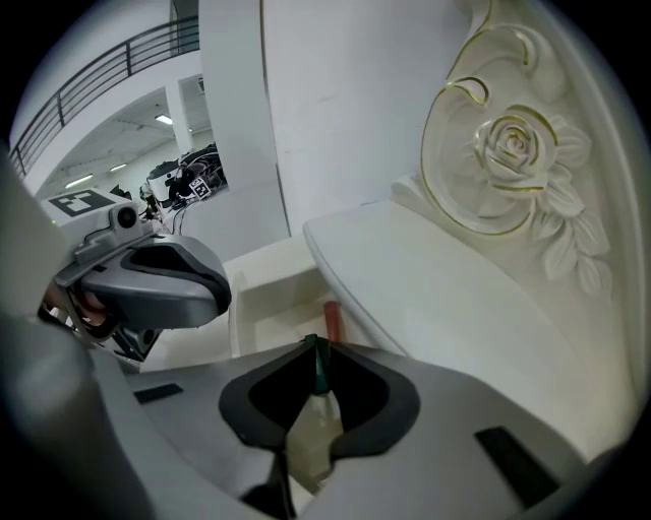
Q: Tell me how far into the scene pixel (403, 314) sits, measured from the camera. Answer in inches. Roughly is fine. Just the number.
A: 3
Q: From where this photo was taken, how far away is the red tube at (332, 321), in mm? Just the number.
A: 157
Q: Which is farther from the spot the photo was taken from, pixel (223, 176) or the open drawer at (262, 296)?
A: pixel (223, 176)
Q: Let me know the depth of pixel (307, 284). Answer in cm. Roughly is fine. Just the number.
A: 16
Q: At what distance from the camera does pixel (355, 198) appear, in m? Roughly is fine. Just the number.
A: 0.29
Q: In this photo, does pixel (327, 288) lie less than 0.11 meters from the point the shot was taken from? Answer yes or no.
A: no
